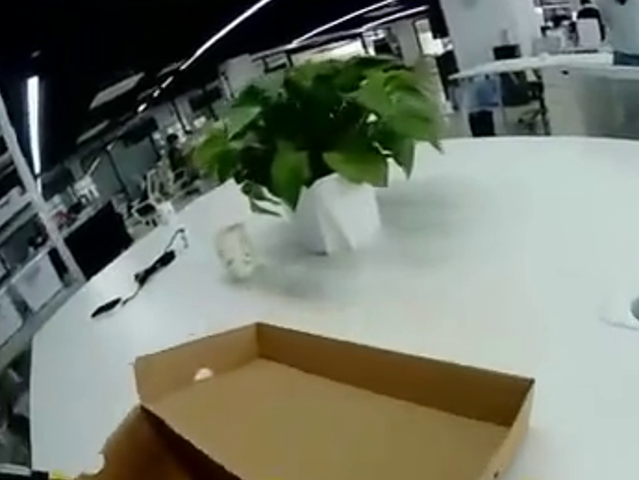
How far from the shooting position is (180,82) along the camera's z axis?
5.83 m

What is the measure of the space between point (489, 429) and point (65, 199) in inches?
255.82

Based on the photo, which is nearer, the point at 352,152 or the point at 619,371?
the point at 619,371

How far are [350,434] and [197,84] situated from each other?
665.6 cm

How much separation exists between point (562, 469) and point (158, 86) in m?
6.74

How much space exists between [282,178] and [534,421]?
369 millimetres

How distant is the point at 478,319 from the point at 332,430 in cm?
19.2

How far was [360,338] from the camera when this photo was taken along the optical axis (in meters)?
0.41

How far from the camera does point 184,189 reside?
17.293ft

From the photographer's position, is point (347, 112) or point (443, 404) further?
point (347, 112)

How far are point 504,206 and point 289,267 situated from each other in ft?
1.18

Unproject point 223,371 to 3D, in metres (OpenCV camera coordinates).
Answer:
(-0.104, 0.132, 0.383)

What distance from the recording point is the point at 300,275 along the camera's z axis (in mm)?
605

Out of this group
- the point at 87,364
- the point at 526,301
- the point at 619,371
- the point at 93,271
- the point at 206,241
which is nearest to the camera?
the point at 619,371

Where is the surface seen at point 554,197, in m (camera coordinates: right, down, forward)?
(0.360, -0.080, 0.532)

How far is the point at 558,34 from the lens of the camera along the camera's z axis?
12.053 ft

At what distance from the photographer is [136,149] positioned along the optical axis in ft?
18.66

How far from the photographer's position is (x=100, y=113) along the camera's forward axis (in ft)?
17.45

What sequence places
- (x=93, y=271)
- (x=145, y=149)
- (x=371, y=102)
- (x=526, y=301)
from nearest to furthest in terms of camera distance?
(x=526, y=301) < (x=371, y=102) < (x=93, y=271) < (x=145, y=149)

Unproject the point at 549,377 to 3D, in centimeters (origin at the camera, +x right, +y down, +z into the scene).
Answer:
(18.7, 10.9, 26.6)

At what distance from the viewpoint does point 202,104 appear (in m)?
6.04

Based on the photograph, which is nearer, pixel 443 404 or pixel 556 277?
pixel 443 404

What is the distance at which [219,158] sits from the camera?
562 mm
